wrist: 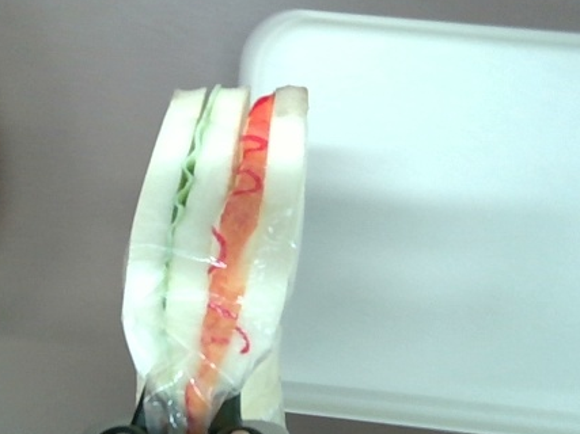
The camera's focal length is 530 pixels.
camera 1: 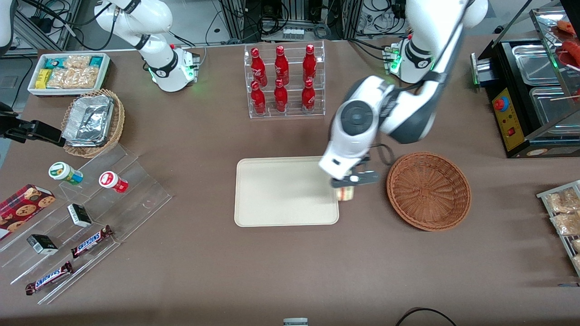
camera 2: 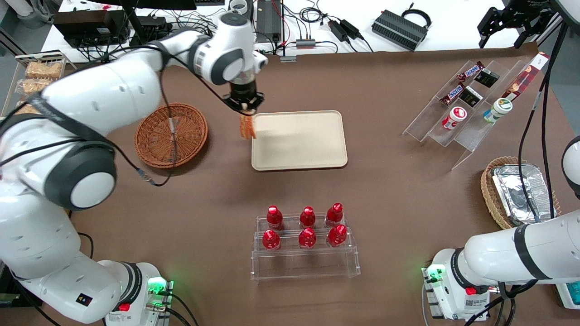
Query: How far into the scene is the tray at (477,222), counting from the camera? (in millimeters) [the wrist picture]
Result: 355 mm
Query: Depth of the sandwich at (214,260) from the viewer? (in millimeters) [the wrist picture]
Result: 136 mm
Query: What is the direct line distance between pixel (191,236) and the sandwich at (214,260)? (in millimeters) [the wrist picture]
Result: 10 mm
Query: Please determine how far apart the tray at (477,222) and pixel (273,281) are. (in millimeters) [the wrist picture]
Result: 252 mm
